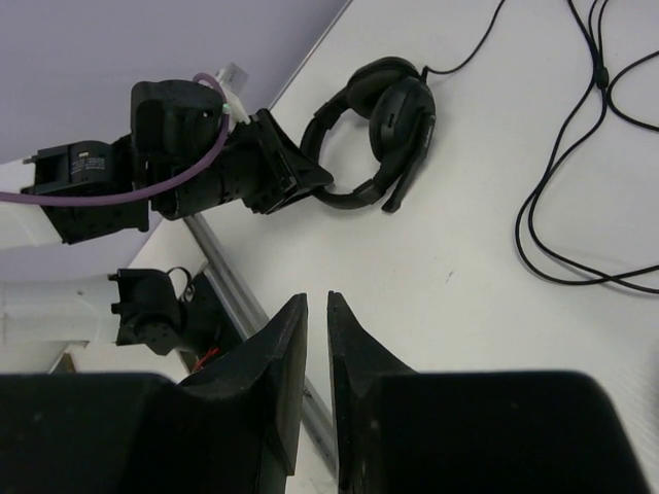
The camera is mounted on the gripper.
From the wrist camera, does the earcup at 367,84 show up left or right of the gripper?
=> right
How much further along its pointing direction must the tool tip go to reach the level of the headphones at 385,92?
=> roughly 32.4 centimetres
Measured only along the gripper's pointing direction, how far away from the fingertips is the earcup at 367,84?
=> roughly 35.0 centimetres
Relative to the hand, does the headphones at 385,92 fall on the left or right?
=> right
